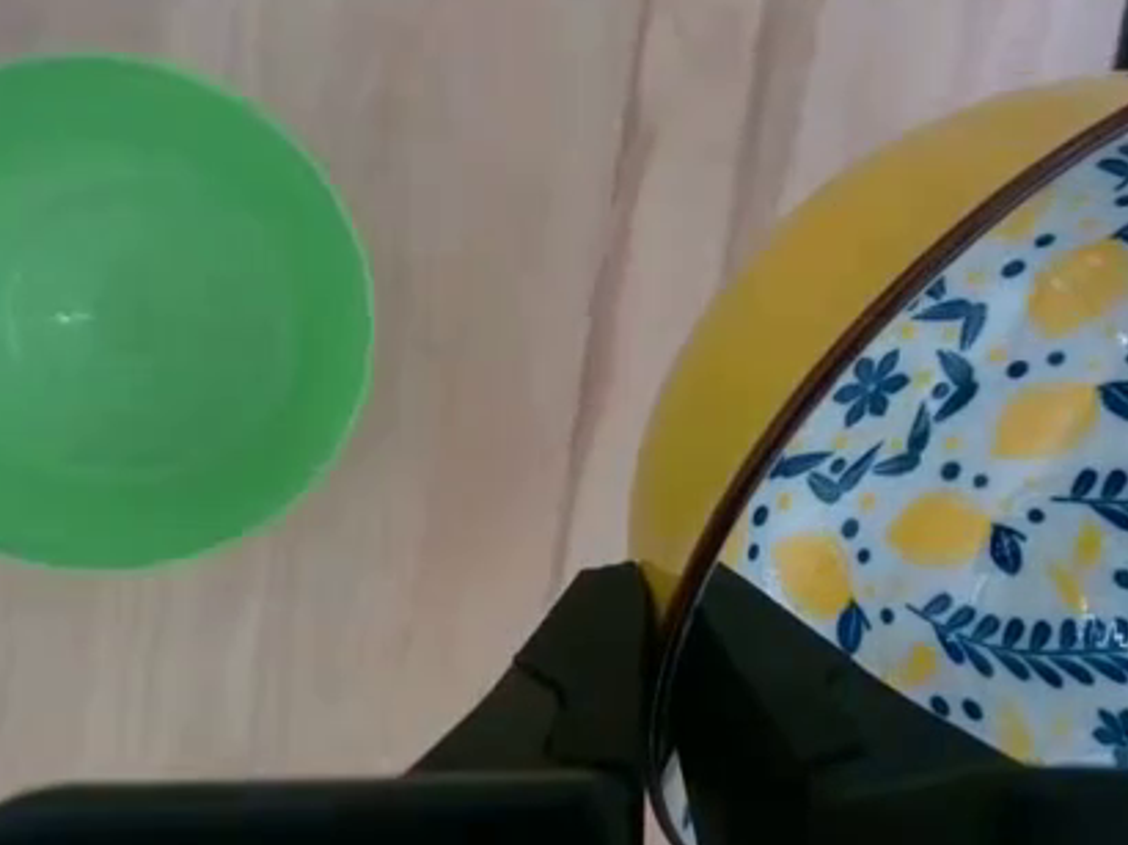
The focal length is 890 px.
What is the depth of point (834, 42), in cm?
34.0
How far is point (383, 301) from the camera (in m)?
0.278
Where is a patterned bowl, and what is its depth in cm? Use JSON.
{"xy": [1074, 494], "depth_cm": 14.8}
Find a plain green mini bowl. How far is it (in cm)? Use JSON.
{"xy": [89, 282], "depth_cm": 23.4}
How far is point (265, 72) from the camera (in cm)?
25.3
